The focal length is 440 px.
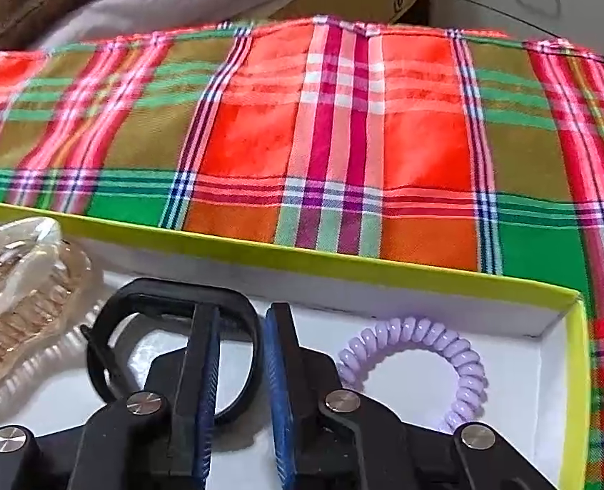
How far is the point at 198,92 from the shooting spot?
218mm

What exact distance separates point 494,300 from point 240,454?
9.6 centimetres

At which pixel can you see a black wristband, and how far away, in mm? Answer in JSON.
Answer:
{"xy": [170, 307], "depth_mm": 148}

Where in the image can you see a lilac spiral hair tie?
(420,356)

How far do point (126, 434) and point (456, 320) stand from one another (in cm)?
11.4

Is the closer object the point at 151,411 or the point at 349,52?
the point at 151,411

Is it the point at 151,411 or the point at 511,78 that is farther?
the point at 511,78

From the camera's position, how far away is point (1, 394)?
145 millimetres

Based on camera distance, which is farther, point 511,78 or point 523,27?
point 523,27

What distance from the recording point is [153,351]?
155mm

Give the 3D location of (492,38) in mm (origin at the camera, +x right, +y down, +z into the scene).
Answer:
(123, -124, 235)

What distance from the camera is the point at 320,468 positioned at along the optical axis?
2.78 inches

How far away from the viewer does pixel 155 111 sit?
0.21 m

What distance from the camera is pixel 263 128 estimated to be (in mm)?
203

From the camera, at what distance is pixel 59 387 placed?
0.15 m

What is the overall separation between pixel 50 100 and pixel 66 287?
0.16 m

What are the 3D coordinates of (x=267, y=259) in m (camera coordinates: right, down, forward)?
(-0.011, 0.005, 0.144)

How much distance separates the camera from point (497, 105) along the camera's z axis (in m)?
0.20

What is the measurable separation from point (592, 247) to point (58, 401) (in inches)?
9.06
